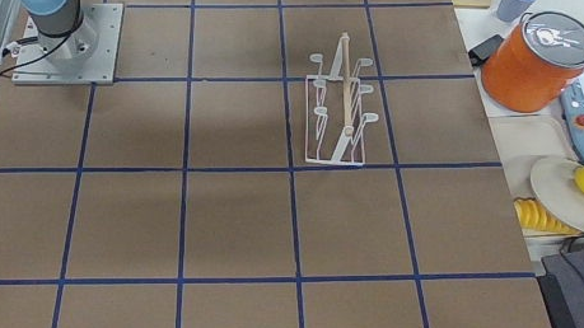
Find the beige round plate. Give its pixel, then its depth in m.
(552, 183), 1.086 m
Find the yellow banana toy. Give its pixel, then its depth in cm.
(532, 214), 104.2 cm
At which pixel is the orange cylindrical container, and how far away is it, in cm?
(546, 51), 105.7 cm
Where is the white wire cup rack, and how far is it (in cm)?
(333, 116), 111.9 cm
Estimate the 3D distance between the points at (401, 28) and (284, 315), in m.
0.782
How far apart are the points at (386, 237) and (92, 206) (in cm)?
63.1
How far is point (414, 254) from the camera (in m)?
0.964
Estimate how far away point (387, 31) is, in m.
1.250
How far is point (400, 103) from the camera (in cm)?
114.0
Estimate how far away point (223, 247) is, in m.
0.977
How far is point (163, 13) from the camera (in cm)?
128.7
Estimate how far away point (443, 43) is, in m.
1.227
